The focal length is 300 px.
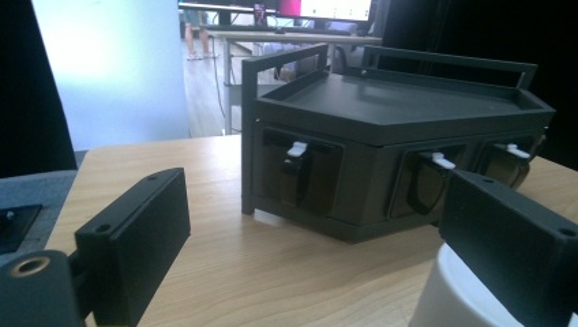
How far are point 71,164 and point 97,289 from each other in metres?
1.475

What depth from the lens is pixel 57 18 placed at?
1.380 metres

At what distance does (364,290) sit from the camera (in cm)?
20.5

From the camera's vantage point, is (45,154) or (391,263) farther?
(45,154)

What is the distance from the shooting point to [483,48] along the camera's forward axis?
49.60 inches

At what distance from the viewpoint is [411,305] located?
19.5 cm

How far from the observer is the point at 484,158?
24.6 centimetres

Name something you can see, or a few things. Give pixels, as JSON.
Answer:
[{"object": "white lid", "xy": [443, 300]}]

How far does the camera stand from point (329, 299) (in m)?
0.198

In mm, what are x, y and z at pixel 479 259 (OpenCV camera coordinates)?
(51, 25, 78)

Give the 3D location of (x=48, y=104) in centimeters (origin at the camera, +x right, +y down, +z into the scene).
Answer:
(-91.2, -22.8, 111.4)

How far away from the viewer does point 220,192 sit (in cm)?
30.8

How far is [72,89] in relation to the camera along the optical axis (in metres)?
1.522

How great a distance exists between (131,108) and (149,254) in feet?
6.157

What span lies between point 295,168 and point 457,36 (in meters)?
1.521

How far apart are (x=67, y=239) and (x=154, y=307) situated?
111 mm

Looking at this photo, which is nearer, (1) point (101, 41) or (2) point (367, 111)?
(2) point (367, 111)

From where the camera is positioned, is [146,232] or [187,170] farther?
[187,170]
